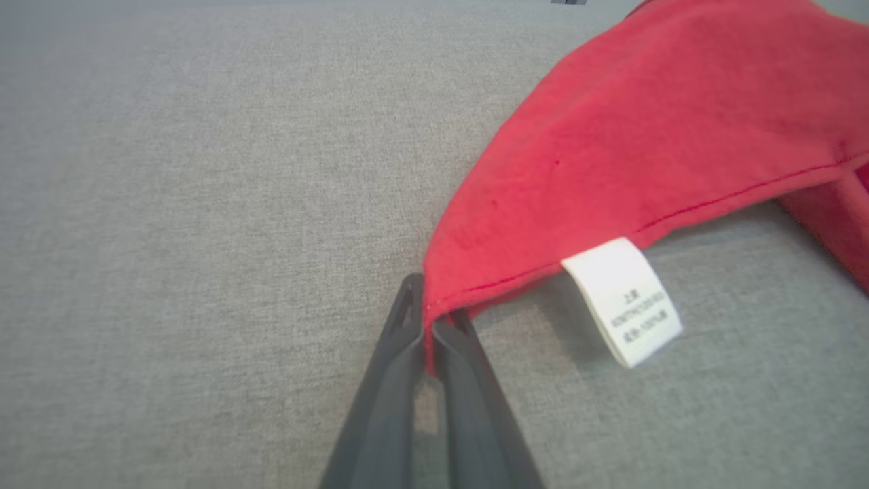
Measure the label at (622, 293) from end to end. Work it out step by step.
True size ≈ 3.2 cm
Opposite edges: (596, 247), (655, 351)
Apparent size = √((655 − 596)² + (351 − 247)²) = 120 px
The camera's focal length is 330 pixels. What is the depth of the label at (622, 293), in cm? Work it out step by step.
Distance from the camera = focal length × true size / apparent size = 330 × 3.2 / 120 = 8.8 cm
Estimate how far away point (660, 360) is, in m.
0.107
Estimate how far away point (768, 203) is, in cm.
14.7
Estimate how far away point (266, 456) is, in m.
0.085
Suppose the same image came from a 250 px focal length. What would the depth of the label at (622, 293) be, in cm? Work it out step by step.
Distance from the camera = focal length × true size / apparent size = 250 × 3.2 / 120 = 6.7 cm
